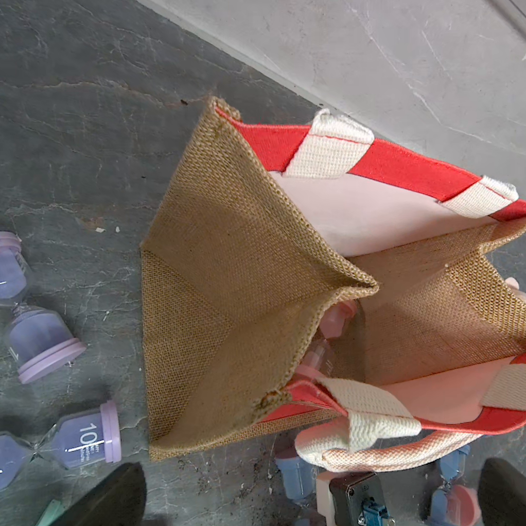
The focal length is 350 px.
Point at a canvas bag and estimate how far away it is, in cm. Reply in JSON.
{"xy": [284, 200], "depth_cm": 15.6}
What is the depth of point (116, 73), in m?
0.36
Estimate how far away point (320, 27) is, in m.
0.44
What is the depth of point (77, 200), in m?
0.32
